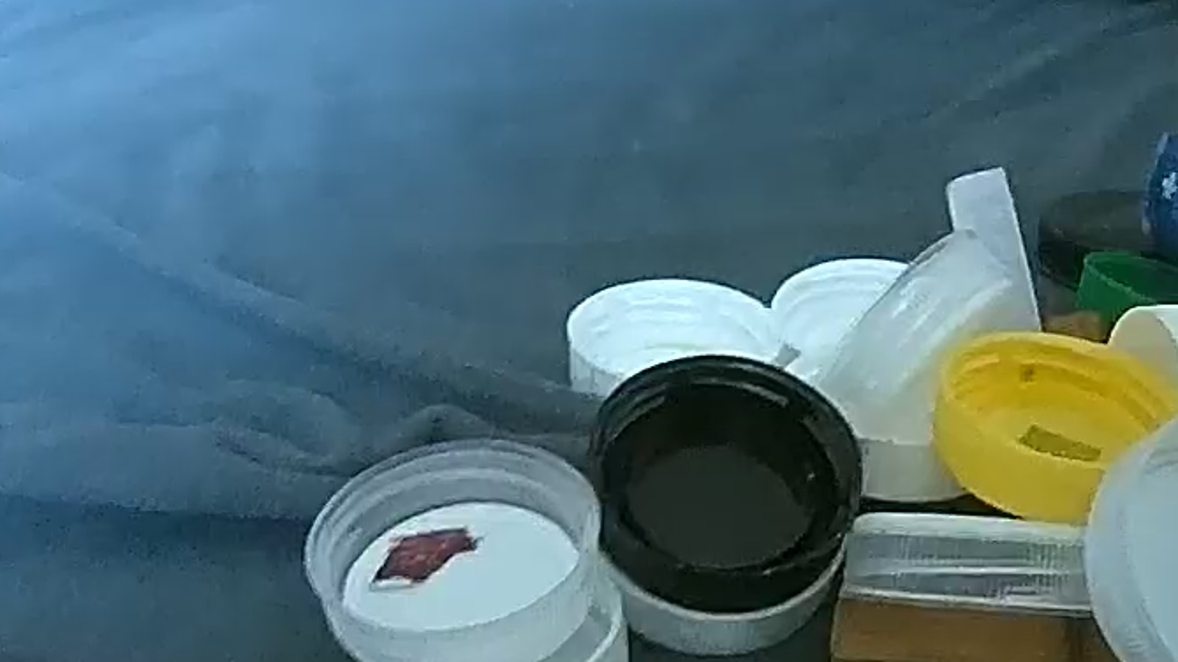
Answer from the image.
**Question:** Would the centre of the photo get closer to the yellow lid at (1034, 418) if the yellow lid at (1034, 418) were nudged slightly leftward?
**Answer:** yes

**Question:** To drop the yellow lid at (1034, 418) out of the shot soonest, which way should the camera pan, right or left?
**Answer:** left

